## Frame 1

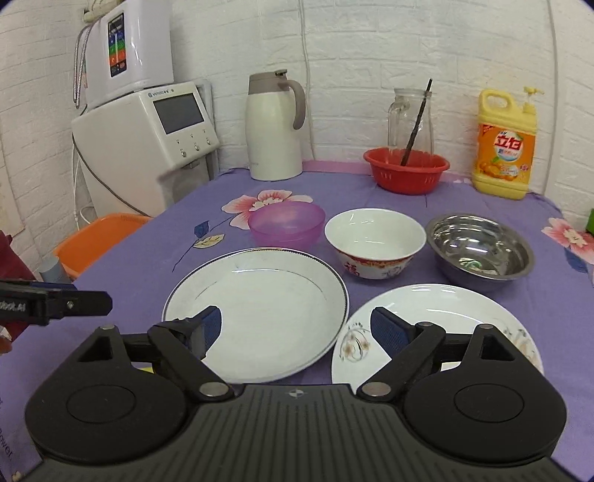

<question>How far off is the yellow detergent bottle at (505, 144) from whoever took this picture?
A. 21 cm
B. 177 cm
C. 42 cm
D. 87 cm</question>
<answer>C.</answer>
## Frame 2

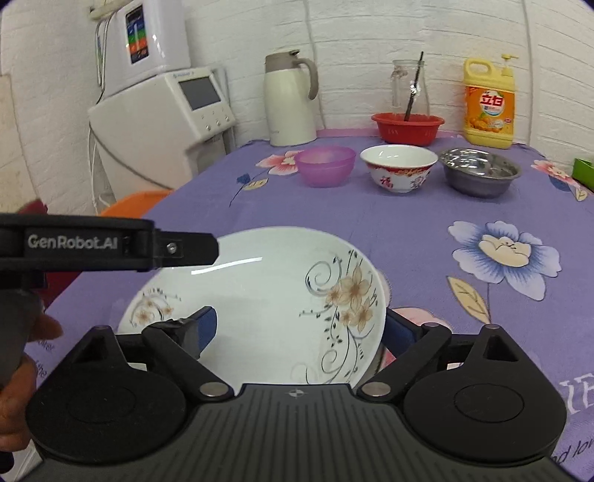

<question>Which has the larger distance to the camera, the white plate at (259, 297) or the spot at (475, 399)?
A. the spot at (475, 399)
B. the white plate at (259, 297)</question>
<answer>B.</answer>
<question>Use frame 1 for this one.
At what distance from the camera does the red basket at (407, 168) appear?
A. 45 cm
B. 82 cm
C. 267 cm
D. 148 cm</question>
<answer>A.</answer>
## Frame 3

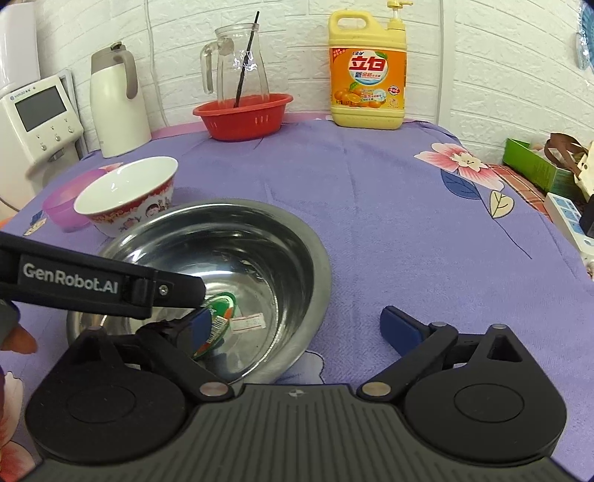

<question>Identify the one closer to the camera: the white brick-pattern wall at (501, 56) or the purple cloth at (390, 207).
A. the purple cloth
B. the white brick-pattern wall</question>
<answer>A.</answer>
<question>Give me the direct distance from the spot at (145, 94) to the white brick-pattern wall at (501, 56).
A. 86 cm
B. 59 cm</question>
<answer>A.</answer>
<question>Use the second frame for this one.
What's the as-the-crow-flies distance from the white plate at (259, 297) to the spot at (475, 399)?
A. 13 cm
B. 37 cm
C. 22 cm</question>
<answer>A.</answer>
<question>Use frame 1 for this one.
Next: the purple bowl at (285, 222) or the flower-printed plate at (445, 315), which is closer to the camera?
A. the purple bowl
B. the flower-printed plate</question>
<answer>B.</answer>
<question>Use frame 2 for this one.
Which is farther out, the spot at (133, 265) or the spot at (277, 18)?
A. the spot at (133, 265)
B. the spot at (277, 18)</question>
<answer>B.</answer>
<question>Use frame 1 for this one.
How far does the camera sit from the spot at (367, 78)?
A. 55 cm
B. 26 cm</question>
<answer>A.</answer>
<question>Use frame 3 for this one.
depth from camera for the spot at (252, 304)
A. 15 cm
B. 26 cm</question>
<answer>A.</answer>
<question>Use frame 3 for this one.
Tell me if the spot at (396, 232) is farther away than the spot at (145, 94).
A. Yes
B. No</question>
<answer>B.</answer>
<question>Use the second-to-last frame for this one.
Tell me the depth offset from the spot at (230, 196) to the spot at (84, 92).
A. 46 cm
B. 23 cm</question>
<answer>B.</answer>
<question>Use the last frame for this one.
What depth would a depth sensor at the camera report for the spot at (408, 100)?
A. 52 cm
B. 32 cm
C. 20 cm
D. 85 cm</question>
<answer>A.</answer>
